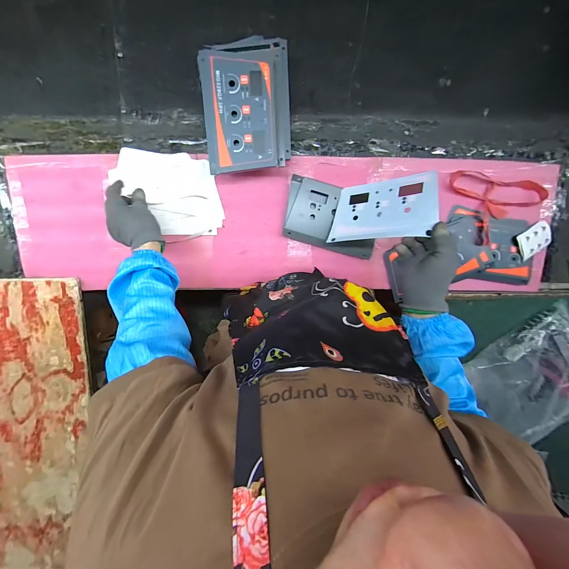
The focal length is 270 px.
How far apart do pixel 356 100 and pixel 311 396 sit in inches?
23.21

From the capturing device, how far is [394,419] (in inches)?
8.05

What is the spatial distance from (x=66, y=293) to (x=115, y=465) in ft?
1.74

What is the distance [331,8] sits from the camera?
51.7 centimetres

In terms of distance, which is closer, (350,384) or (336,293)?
(350,384)

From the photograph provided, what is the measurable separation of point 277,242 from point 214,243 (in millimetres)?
140

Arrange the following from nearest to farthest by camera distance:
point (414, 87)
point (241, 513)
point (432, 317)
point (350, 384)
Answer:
1. point (241, 513)
2. point (350, 384)
3. point (432, 317)
4. point (414, 87)

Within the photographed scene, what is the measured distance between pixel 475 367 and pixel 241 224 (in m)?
0.63

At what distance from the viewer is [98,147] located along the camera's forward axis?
556mm

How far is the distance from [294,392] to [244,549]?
0.10 m

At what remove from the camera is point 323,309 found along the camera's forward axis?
32.4 centimetres

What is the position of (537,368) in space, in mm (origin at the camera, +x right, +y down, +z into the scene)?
(608, 201, 641)

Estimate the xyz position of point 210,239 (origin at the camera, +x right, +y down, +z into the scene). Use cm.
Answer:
(-16.2, -9.8, 58.5)

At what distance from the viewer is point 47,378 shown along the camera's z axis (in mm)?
618

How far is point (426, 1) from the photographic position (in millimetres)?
538

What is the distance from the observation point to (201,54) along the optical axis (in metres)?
0.47

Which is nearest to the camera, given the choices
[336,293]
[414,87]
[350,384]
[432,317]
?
[350,384]

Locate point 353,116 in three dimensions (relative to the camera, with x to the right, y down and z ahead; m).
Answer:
(0.143, -0.344, 0.549)

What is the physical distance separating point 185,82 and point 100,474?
65.2 cm

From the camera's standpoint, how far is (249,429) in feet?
0.68

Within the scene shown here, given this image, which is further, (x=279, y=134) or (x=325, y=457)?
(x=279, y=134)

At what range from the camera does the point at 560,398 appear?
66.4 cm

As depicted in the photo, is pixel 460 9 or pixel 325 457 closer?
pixel 325 457
